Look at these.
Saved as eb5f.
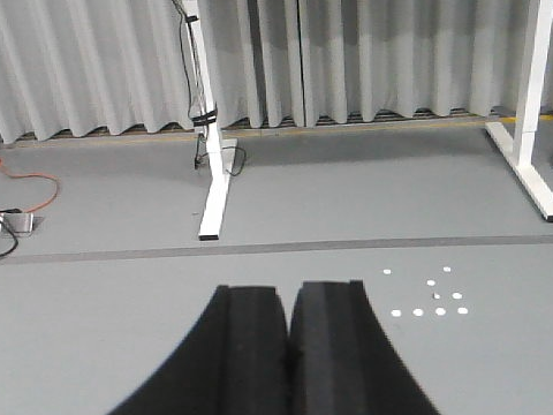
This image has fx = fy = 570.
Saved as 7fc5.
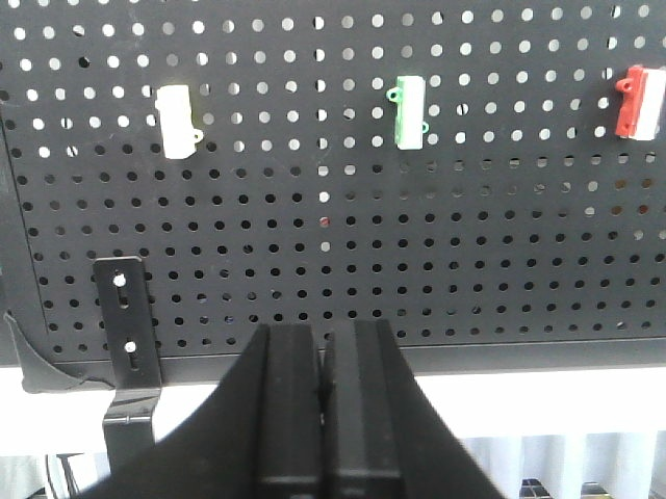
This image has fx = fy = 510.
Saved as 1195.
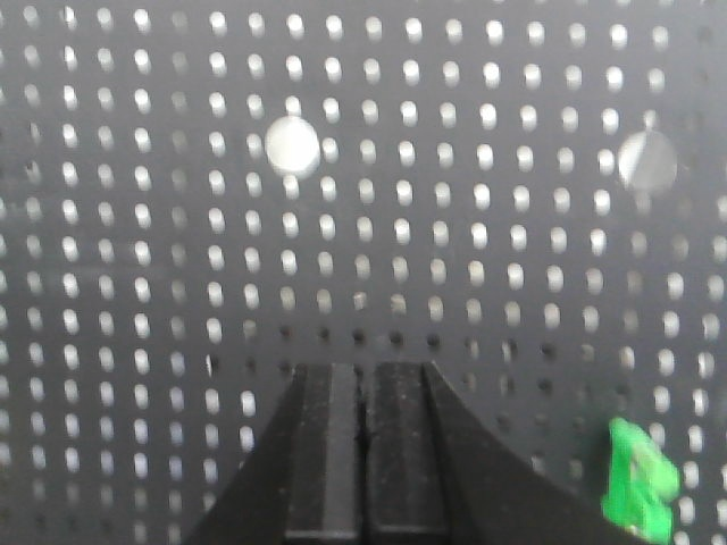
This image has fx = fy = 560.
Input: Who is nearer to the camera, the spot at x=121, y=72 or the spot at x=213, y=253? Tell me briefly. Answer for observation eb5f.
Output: Closer: the spot at x=213, y=253
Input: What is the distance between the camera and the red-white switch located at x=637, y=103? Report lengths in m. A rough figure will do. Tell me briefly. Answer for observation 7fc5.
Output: Around 0.3 m.
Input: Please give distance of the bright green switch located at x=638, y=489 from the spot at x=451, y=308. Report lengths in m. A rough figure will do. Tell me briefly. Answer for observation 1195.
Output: 0.1 m
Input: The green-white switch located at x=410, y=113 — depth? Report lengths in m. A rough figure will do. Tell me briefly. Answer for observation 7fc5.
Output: Its depth is about 0.3 m.
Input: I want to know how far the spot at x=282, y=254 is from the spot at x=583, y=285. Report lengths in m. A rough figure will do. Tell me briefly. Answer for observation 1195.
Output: About 0.1 m, straight-line.
